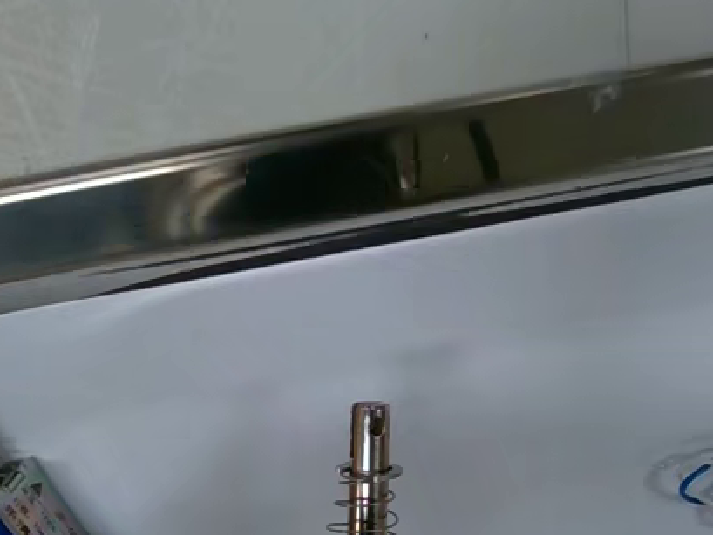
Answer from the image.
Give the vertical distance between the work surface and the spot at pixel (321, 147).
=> 3.0 cm
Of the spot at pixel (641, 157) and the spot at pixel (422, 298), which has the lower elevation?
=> the spot at pixel (422, 298)
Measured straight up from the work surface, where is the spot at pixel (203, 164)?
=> 3.0 cm
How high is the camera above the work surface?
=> 11.3 cm
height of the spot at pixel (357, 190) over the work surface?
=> 3.0 cm
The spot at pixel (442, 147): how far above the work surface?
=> 3.0 cm
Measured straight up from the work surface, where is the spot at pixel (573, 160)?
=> 2.9 cm
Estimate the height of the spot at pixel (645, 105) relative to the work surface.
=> 2.9 cm
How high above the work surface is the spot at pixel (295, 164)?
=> 3.0 cm
